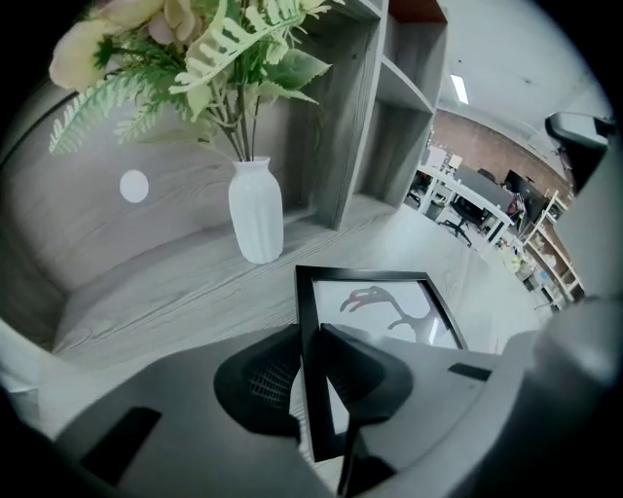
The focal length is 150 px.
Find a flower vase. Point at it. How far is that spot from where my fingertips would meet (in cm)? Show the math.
Where the fingertips would meet: pixel (320, 317), depth ≈ 11.0 cm
Flower vase: pixel (256, 208), depth ≈ 14.2 cm
Forward = object depth - fingertip depth = 14.2 - 11.0 = 3.2 cm
Right of the fingertips ≈ -6.3 cm
Down from the fingertips ≈ -9.6 cm
Total distance = sqrt(forward^2 + right^2 + down^2) = sqrt(3.2^2 + (-6.3)^2 + (-9.6)^2) = 11.9 cm
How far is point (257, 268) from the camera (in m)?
0.191
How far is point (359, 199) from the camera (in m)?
0.392
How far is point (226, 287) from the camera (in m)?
0.165
